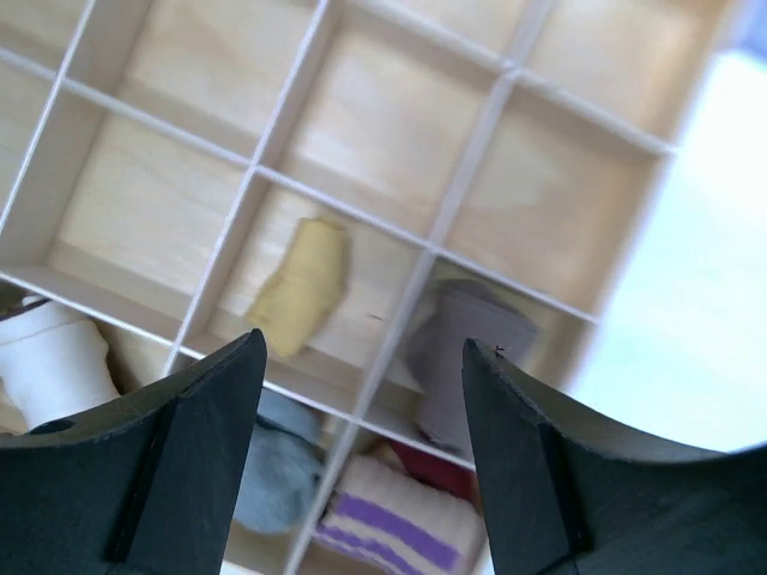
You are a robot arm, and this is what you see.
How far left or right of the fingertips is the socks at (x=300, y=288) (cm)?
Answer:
4.6 centimeters to the left
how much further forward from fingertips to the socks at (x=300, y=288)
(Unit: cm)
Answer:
10.4 centimeters
